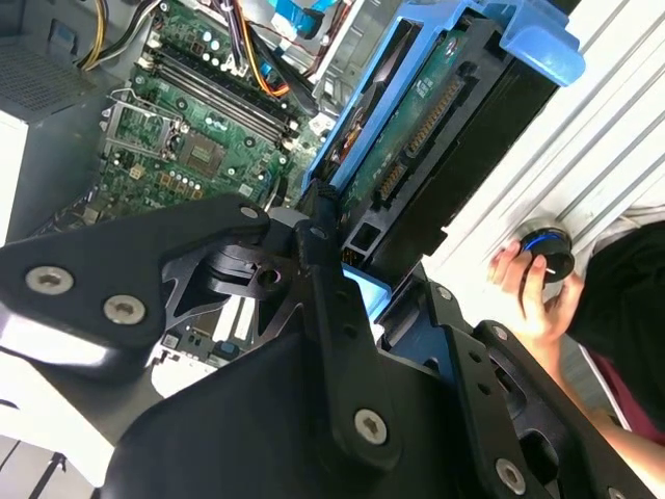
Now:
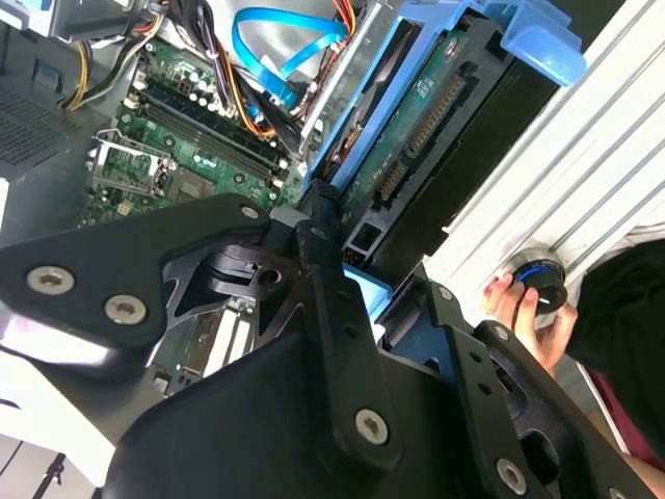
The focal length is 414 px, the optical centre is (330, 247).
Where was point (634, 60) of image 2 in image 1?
[642, 23]
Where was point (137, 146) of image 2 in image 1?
[150, 107]
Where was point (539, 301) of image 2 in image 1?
[546, 271]
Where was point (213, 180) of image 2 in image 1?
[224, 144]
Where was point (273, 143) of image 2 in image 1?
[284, 105]
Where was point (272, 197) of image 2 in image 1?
[282, 161]
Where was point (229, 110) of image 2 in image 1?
[241, 69]
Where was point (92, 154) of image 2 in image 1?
[106, 114]
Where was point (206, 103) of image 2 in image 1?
[218, 63]
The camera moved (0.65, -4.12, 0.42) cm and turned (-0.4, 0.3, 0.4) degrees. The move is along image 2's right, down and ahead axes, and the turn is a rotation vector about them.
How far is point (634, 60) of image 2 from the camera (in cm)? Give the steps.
Match in image 1: (642, 23)
Lens distortion: small
Without the rotation = (642, 23) rotated by (0.4, -0.3, -0.4) degrees = (638, 18)
Shift in y = 18 - 60 = -42 px
Pixels from centre = 18 - 247 = -229 px
Depth = (focal length * move down - pixels from centre * move ahead) / shift = (414 * (-4.12) - (-229) * 0.42) / (-42) = (-1705.68 - (-96.18)) / (-42) = -1609.5 / (-42) = 38.3 cm
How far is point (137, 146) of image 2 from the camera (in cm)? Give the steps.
Match in image 1: (150, 107)
Lens distortion: small
Without the rotation = (150, 107) rotated by (0.4, -0.3, -0.4) degrees = (146, 105)
Shift in y = 105 - 146 = -41 px
Pixels from centre = 105 - 247 = -142 px
Depth = (focal length * move down - pixels from centre * move ahead) / shift = (414 * (-4.12) - (-142) * 0.42) / (-41) = (-1705.68 - (-59.64)) / (-41) = -1646.04 / (-41) = 40.1 cm
